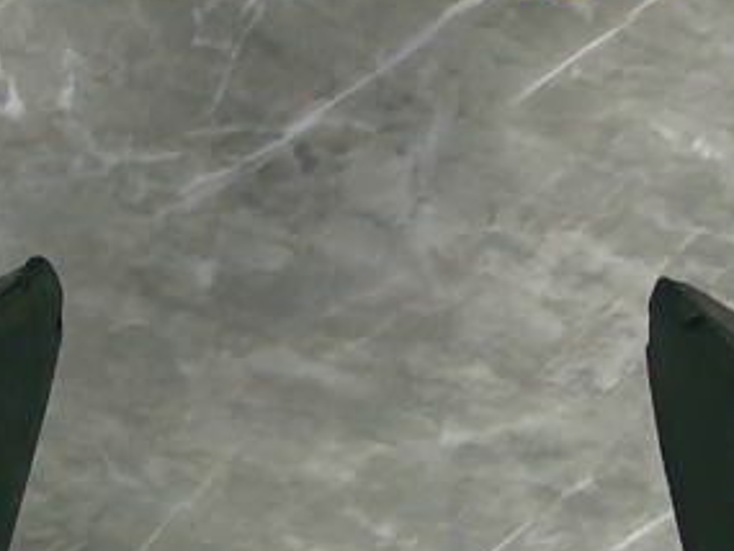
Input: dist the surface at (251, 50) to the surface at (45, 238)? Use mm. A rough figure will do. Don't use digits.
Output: Sixty-nine millimetres
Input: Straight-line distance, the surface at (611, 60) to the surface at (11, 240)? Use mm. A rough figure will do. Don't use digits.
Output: One hundred fifty-eight millimetres
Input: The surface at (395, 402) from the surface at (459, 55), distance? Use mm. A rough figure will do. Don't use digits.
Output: One hundred seven millimetres
